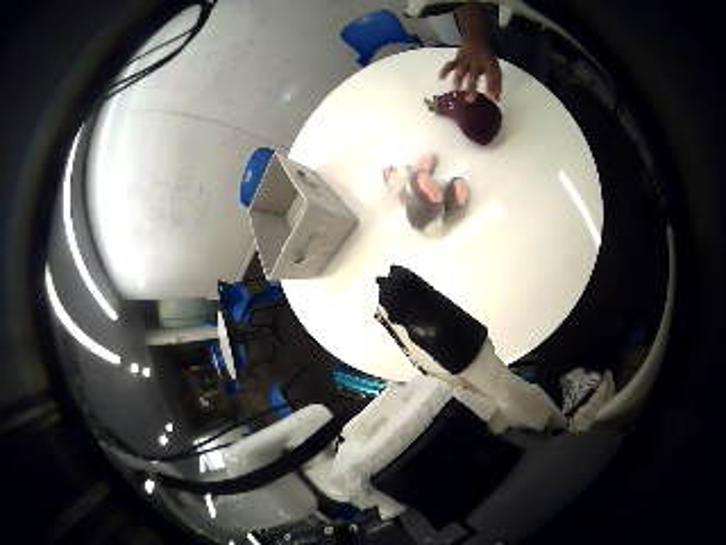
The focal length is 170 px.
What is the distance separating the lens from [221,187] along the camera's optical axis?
5.051ft

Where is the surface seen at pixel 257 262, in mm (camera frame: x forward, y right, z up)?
(2836, -1878, 121)

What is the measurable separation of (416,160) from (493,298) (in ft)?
1.050

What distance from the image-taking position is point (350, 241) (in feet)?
1.438

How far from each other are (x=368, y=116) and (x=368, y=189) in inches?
10.08

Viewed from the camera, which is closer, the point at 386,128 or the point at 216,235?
the point at 386,128

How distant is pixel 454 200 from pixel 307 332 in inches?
78.27

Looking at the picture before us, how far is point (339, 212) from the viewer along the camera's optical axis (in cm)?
36.8

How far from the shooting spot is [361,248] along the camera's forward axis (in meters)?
0.417

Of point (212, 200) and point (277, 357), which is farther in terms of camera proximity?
point (277, 357)

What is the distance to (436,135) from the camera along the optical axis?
29.4 cm

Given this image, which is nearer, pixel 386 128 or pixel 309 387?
pixel 386 128

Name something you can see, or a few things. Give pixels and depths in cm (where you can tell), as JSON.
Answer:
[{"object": "round white table", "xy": [511, 262], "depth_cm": 22.6}, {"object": "blue chair", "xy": [375, 35]}, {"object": "dark maroon toy", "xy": [473, 116]}]

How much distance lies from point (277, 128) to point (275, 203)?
1.498 m

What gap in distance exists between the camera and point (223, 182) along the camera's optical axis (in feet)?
4.945

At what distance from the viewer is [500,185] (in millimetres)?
230

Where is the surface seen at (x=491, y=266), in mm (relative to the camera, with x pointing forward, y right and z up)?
(249, 223, 4)

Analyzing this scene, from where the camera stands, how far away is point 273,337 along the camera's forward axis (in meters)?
2.296
